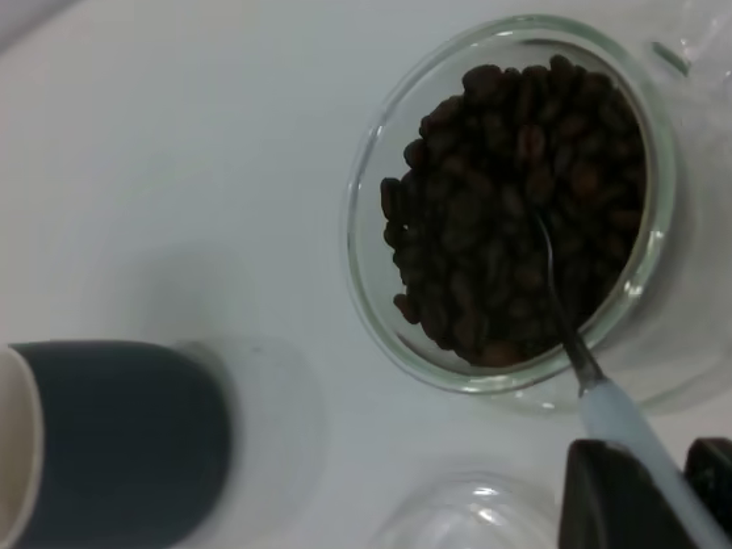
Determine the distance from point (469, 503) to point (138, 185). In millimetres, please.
around 252 millimetres

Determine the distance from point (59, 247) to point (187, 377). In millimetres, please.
around 175 millimetres

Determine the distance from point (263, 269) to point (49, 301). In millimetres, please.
around 185 millimetres

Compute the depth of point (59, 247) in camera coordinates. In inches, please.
around 18.4 inches

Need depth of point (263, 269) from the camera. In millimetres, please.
around 347 millimetres

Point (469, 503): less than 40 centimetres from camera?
yes

